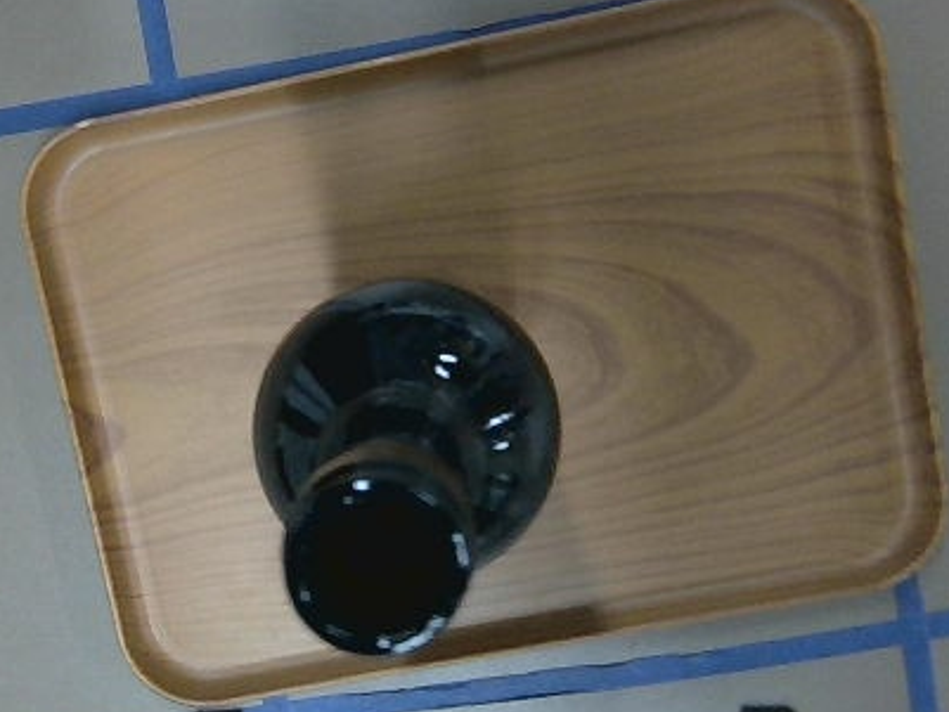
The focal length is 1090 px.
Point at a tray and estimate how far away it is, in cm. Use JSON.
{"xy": [656, 176], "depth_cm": 39.5}
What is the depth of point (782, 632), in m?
0.415
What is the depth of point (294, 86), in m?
0.397
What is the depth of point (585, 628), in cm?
41.6
